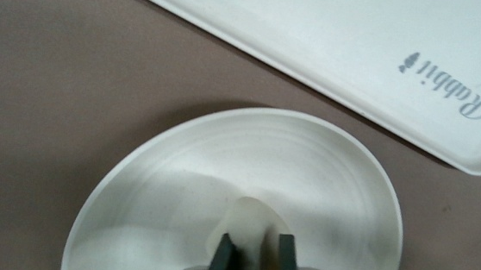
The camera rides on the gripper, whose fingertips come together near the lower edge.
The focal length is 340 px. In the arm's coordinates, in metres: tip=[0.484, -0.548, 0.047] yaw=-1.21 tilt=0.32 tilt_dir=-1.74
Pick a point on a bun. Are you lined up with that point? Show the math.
Bun: pixel (250, 220)
Where the gripper would land: (257, 267)
Error right in the picture ≈ -0.003 m
Error up in the picture ≈ 0.024 m
Picture right, in the arm's axes = (cos(yaw), sin(yaw)) = (cos(-1.21), sin(-1.21)) = (0.353, -0.936)
Picture up, in the arm's axes = (-sin(yaw), cos(yaw)) = (0.936, 0.353)
Move = error right × picture right + error up × picture up = -0.003 × (0.353, -0.936) + 0.024 × (0.936, 0.353) = (0.021, 0.011) m
Goal = tip + move = (0.484, -0.548) + (0.021, 0.011) = (0.505, -0.537) m
Length of the move = √(0.021² + 0.011²) = 0.024 m
Lined up (within 0.02 m)? 0.024 ≥ 0.02, so no
